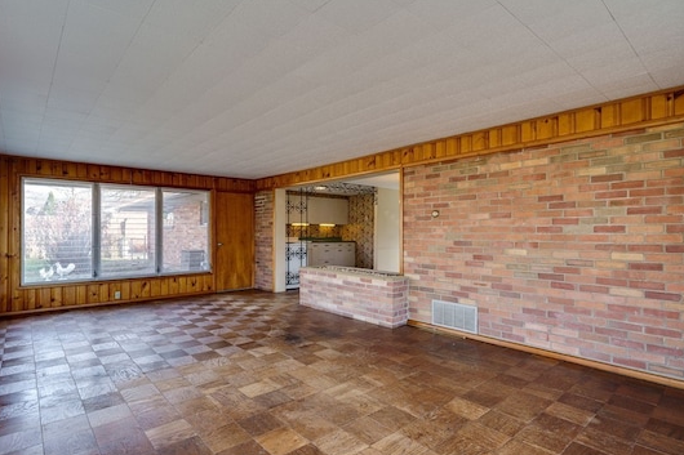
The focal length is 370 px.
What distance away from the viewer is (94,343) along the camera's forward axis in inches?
157

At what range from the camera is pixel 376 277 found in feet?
16.7

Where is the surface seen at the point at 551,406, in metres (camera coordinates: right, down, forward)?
(1.51, 1.30, 2.79)

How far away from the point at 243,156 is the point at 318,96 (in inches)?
108

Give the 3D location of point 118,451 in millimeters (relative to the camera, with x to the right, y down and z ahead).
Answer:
(-1302, 1303, 2047)

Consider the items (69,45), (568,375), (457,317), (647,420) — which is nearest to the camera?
(69,45)

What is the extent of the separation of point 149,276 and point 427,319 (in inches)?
197

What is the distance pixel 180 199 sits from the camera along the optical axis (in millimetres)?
7169

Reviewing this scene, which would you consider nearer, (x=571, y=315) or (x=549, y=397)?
(x=549, y=397)

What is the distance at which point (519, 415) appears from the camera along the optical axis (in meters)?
2.63

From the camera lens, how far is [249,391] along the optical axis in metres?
2.88

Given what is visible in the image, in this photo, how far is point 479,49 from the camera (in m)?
2.44

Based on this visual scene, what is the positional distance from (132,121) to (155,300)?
3851mm

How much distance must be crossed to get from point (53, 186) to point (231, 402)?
537cm

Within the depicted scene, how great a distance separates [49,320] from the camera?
16.4 ft

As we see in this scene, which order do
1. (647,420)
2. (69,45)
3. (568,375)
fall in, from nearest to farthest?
1. (69,45)
2. (647,420)
3. (568,375)

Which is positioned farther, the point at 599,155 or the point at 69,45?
the point at 599,155

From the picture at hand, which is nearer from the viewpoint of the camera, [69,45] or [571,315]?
[69,45]

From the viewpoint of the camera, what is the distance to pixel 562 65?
271 centimetres

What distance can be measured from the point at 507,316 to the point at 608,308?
3.00 ft

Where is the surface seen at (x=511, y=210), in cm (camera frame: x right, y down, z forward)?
(185, -18, 419)

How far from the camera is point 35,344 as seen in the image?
3912 millimetres

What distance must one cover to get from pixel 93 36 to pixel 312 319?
4169mm
